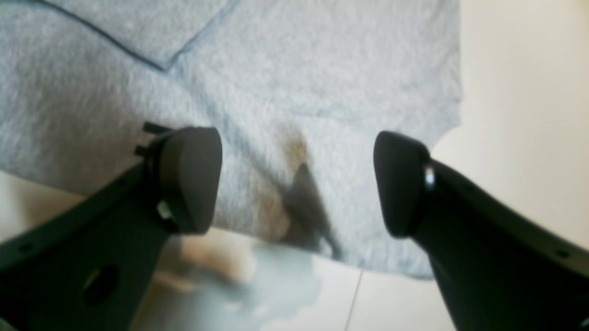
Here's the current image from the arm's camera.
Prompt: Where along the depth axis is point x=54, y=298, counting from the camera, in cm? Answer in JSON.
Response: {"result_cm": 4.7}

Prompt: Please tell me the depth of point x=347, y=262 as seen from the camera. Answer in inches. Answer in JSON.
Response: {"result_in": 7.9}

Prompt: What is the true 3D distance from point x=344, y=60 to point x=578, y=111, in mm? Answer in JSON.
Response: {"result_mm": 345}

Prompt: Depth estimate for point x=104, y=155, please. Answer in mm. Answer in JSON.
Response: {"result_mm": 147}

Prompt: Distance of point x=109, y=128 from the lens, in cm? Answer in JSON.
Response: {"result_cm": 14.7}

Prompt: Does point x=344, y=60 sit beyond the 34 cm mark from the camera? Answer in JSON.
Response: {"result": false}

